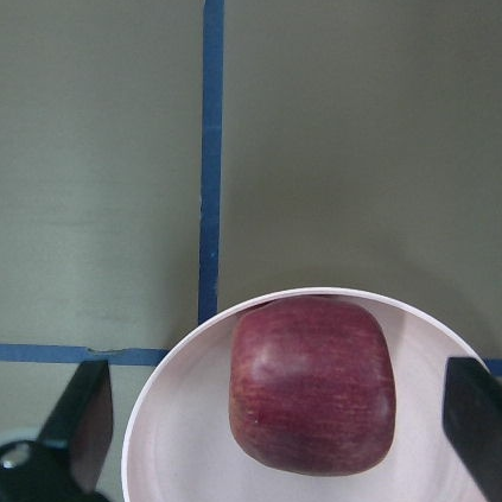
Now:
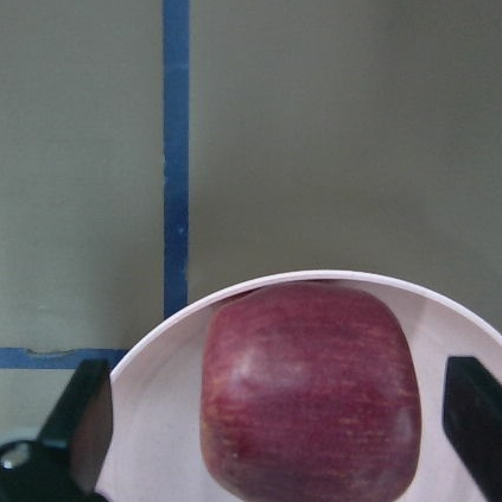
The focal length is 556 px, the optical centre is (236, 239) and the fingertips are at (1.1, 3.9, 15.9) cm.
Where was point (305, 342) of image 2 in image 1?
[309, 339]
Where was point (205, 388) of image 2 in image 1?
[234, 373]
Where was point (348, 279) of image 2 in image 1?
[344, 294]
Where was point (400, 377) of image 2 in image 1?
[379, 367]
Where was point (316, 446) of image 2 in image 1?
[315, 415]
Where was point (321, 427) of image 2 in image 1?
[319, 401]
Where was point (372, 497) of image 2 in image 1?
[358, 457]
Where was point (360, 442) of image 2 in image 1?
[348, 413]
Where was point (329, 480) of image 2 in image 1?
[325, 441]
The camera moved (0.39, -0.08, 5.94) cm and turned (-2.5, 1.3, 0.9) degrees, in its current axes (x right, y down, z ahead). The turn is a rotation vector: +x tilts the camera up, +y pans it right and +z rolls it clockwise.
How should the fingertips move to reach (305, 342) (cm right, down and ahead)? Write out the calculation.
In image 1: (309, 339)
Lens distortion: small
Corrected for the turn = (309, 339) rotated by (2.5, -1.3, -0.9) degrees = (297, 313)
Parallax in y = 313 - 342 = -29 px
Pixels from centre = 313 - 239 = 74 px
Depth = (focal length * move down - pixels from centre * move ahead) / parallax = (556 * (-0.08) - 74 * 5.94) / (-29) = (-44.48 - 439.56) / (-29) = -484.04 / (-29) = 16.7 cm
Right of the camera = (x - centre x) * depth / focal length = (305 - 236) * 16.7 / 556 = 2.1 cm
Down from the camera = (y - centre y) * depth / focal length = (342 - 239) * 16.7 / 556 = 3.1 cm
Offset = (right, down, depth) - fingertips = (2.1, 3.1, 16.7) - (1.1, 3.9, 15.9) = (1.0, -0.8, 0.8) cm
Between the fingers? maybe
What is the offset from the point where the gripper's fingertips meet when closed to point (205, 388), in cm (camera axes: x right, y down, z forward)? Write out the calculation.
In image 1: (234, 373)
Lens distortion: small
Corrected for the turn = (234, 373) rotated by (2.5, -1.3, -0.9) degrees = (223, 348)
Parallax in y = 348 - 388 = -40 px
Pixels from centre = 348 - 239 = 109 px
Depth = (focal length * move down - pixels from centre * move ahead) / parallax = (556 * (-0.08) - 109 * 5.94) / (-40) = (-44.48 - 647.46) / (-40) = -691.94 / (-40) = 17.3 cm
Right of the camera = (x - centre x) * depth / focal length = (205 - 236) * 17.3 / 556 = -1.0 cm
Down from the camera = (y - centre y) * depth / focal length = (388 - 239) * 17.3 / 556 = 4.6 cm
Offset = (right, down, depth) - fingertips = (-1.0, 4.6, 17.3) - (1.1, 3.9, 15.9) = (-2.1, 0.7, 1.4) cm
Between the fingers? maybe
